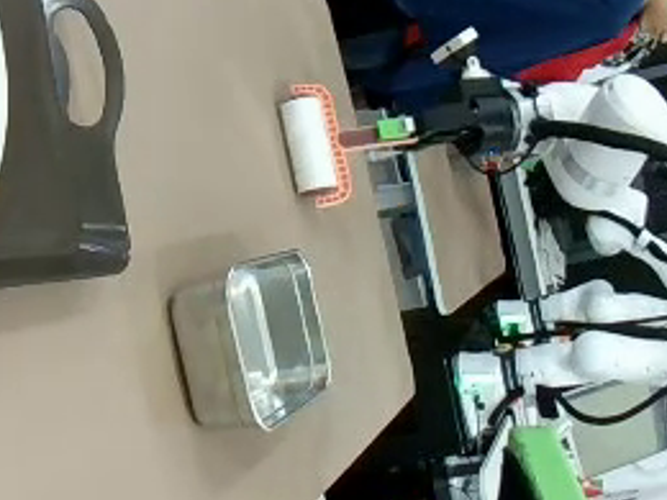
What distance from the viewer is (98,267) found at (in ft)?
1.825

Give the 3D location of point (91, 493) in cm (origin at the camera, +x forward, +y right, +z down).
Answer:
(54.4, -14.5, 15.0)

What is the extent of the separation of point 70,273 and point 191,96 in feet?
0.986

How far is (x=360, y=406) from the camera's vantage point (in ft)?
3.448

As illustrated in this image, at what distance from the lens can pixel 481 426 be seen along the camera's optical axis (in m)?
2.288

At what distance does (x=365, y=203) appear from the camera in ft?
4.102

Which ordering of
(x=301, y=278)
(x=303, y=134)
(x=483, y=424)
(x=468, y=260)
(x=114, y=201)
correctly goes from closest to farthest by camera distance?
(x=114, y=201) → (x=301, y=278) → (x=303, y=134) → (x=483, y=424) → (x=468, y=260)

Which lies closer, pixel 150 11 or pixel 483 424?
pixel 150 11

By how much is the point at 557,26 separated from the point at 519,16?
90mm

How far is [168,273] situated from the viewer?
0.692m

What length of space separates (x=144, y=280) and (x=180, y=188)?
0.356ft

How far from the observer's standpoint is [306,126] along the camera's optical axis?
3.243 feet

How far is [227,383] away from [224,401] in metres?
0.016

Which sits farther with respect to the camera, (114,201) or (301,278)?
(301,278)

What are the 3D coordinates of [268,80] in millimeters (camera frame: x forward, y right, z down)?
(983, -69, -181)

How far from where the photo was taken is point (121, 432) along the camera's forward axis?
1.941 ft

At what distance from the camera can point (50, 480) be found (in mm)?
508

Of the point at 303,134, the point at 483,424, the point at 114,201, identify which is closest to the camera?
the point at 114,201

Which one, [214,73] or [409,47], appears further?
[409,47]

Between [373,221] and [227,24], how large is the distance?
435 mm

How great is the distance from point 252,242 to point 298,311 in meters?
0.083

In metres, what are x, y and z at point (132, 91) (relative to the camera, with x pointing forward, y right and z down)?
(0.694, -0.153, -0.122)

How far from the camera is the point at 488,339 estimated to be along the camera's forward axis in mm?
2536
